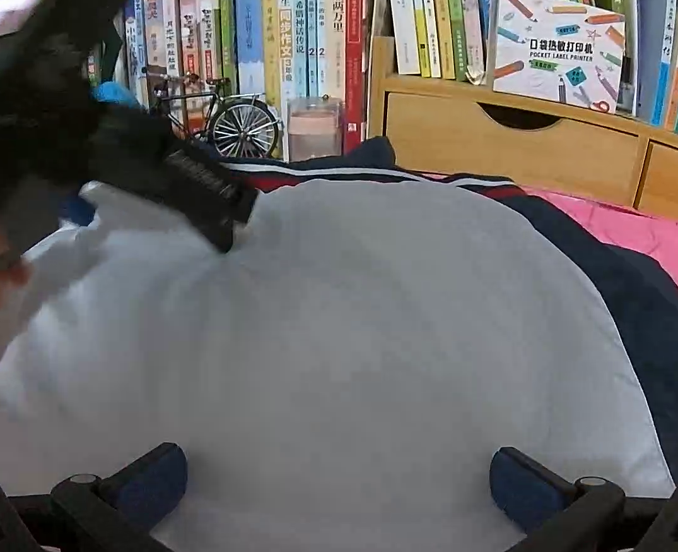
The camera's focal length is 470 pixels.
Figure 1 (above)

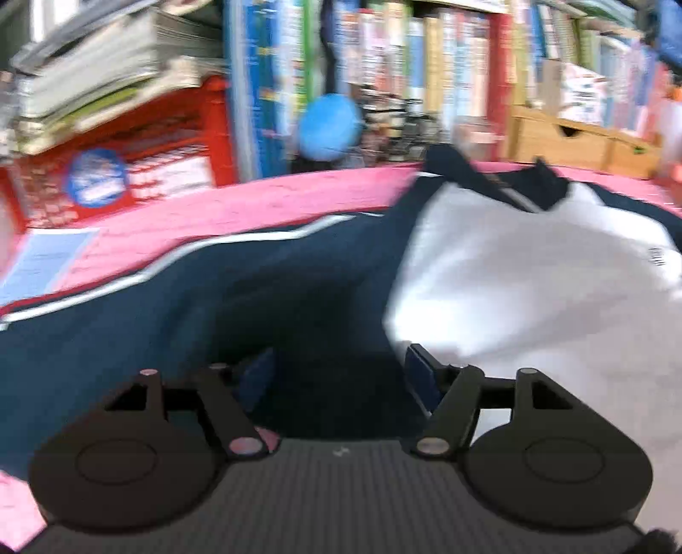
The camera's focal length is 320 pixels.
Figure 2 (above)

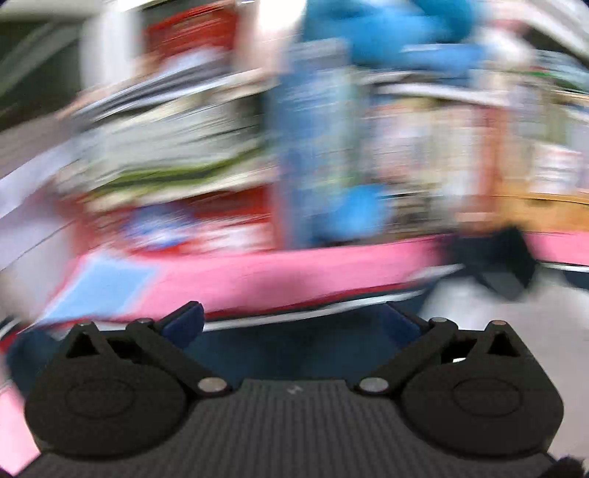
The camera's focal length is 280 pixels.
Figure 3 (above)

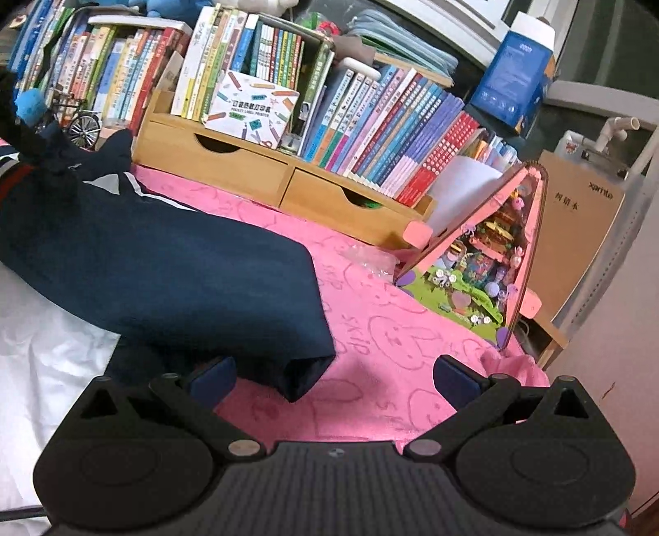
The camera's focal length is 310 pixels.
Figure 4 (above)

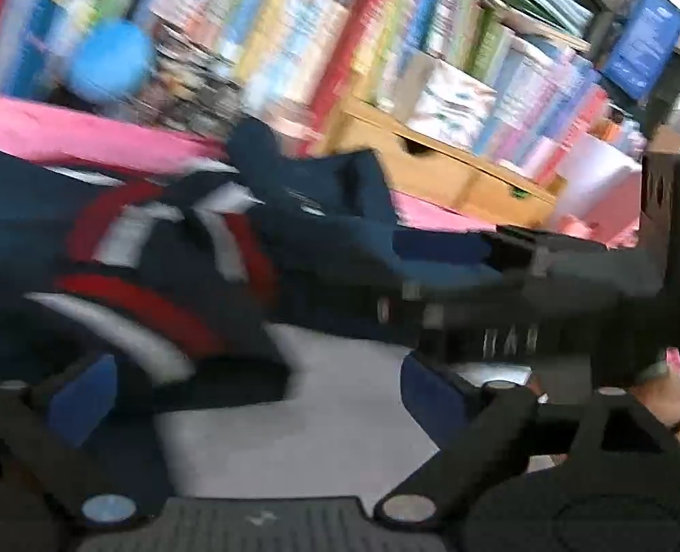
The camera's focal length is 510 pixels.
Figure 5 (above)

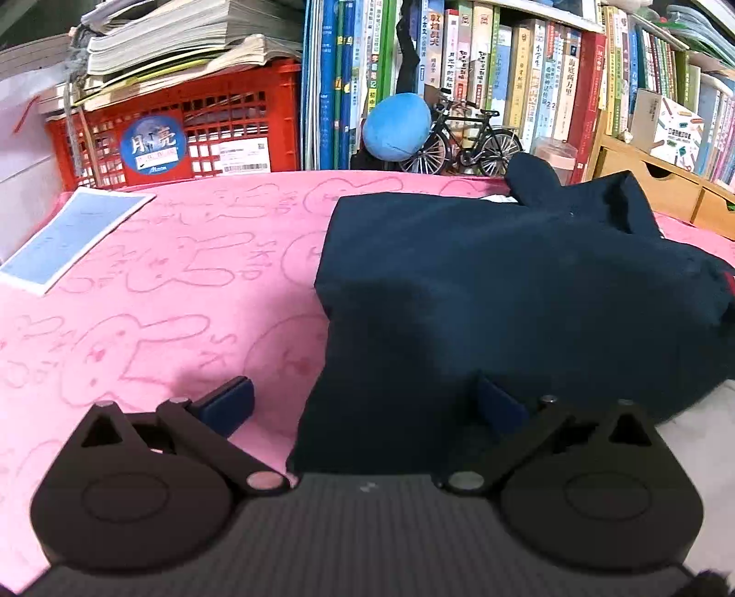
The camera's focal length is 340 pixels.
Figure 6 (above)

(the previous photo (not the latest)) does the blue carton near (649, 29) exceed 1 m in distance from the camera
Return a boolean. False
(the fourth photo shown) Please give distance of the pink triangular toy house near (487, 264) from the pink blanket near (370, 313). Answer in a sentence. Between the pink triangular toy house near (487, 264) and the pink blanket near (370, 313), the distance is 0.175 m.
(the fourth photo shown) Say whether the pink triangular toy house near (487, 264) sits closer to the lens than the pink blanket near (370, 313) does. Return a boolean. False
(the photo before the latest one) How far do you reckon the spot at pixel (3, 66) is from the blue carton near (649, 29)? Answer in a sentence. As the crow flies, the spot at pixel (3, 66) to the blue carton near (649, 29) is 0.934 m.
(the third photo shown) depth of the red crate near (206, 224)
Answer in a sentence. The red crate near (206, 224) is at a depth of 0.360 m.
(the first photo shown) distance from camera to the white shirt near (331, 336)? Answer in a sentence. The white shirt near (331, 336) lies at roughly 0.174 m from the camera.
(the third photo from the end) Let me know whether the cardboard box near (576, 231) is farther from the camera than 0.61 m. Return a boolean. False
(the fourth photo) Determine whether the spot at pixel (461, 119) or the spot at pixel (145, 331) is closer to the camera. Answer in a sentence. Measured from the camera, the closer of the spot at pixel (461, 119) and the spot at pixel (145, 331) is the spot at pixel (145, 331).
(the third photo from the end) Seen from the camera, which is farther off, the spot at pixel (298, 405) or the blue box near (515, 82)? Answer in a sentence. Between the blue box near (515, 82) and the spot at pixel (298, 405), the one that lies farther from the camera is the blue box near (515, 82).
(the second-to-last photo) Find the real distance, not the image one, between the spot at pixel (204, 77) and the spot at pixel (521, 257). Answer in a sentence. The straight-line distance between the spot at pixel (204, 77) and the spot at pixel (521, 257) is 0.378 m.
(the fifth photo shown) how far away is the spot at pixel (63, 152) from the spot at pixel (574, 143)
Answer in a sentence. The straight-line distance between the spot at pixel (574, 143) and the spot at pixel (63, 152) is 0.787 m.
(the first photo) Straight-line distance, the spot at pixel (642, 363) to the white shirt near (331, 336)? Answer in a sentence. Going straight from the spot at pixel (642, 363) to the white shirt near (331, 336) covers 0.124 m.
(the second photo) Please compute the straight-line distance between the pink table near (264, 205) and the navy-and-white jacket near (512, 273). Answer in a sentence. From the pink table near (264, 205) to the navy-and-white jacket near (512, 273) it is 0.219 m.
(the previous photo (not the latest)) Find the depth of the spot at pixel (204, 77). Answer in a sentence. From where the picture was taken, the spot at pixel (204, 77) is about 0.464 m away.
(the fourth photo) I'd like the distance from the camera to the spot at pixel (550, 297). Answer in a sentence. In camera coordinates, the spot at pixel (550, 297) has a depth of 0.390 m.
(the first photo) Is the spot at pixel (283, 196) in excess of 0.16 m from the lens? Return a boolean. True
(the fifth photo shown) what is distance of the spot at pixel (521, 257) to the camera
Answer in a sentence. The spot at pixel (521, 257) sits 0.211 m from the camera.
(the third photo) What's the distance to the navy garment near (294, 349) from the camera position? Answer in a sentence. The depth of the navy garment near (294, 349) is 0.240 m.
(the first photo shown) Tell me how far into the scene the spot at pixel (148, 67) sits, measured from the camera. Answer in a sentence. The spot at pixel (148, 67) appears at a camera distance of 0.418 m.
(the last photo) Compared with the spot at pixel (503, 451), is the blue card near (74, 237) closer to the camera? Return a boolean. False
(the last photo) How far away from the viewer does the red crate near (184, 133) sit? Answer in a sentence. From the lens, the red crate near (184, 133) is about 0.310 m away.
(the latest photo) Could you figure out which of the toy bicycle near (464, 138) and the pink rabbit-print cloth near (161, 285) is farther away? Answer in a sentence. Between the pink rabbit-print cloth near (161, 285) and the toy bicycle near (464, 138), the one that lies farther from the camera is the toy bicycle.
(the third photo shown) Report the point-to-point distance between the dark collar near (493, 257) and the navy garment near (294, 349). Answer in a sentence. distance from the dark collar near (493, 257) to the navy garment near (294, 349) is roughly 0.316 m
